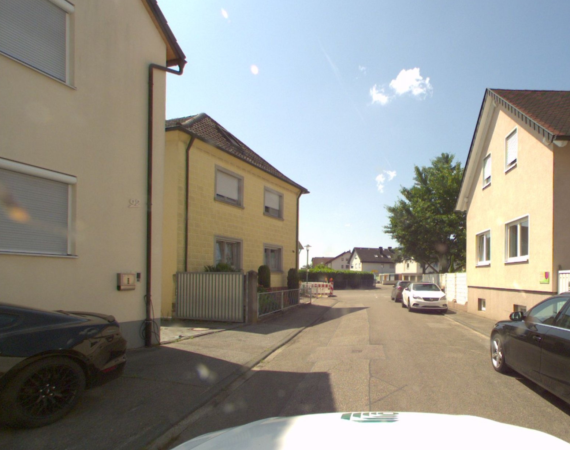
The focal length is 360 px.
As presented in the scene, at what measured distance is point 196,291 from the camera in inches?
496

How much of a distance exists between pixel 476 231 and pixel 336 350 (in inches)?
412

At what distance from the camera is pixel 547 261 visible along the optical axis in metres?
8.27

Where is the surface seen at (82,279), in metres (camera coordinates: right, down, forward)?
(-3.46, 1.02, 7.20)

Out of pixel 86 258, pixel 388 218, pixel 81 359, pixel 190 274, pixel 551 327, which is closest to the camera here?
pixel 551 327

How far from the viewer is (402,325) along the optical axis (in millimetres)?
10542

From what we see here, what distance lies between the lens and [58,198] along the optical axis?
23.7 ft

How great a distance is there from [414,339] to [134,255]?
644 centimetres

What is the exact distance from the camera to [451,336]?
8.53 meters

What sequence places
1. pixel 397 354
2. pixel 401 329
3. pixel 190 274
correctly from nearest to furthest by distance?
pixel 397 354 → pixel 401 329 → pixel 190 274

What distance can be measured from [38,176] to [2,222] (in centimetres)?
91

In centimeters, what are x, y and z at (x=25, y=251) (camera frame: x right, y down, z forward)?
(-385, 48, 653)

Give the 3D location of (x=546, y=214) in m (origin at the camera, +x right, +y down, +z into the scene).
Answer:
(7.06, -0.37, 8.47)

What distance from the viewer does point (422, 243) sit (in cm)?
2521

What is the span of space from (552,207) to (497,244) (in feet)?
12.4

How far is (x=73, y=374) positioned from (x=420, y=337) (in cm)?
701

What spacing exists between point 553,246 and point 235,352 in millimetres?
8313

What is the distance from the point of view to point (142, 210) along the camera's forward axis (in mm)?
8371

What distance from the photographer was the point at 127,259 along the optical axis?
7934 mm

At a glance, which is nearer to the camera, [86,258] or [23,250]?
[23,250]

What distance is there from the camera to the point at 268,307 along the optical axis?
14.7 metres

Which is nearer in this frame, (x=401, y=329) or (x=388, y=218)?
(x=401, y=329)

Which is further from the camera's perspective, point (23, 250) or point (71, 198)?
point (71, 198)
